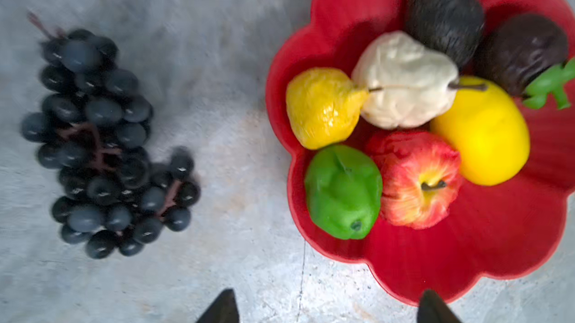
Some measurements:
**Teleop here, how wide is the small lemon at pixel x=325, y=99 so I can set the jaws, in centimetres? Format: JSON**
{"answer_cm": 5.5}

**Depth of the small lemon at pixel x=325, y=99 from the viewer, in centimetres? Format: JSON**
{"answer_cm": 19.7}

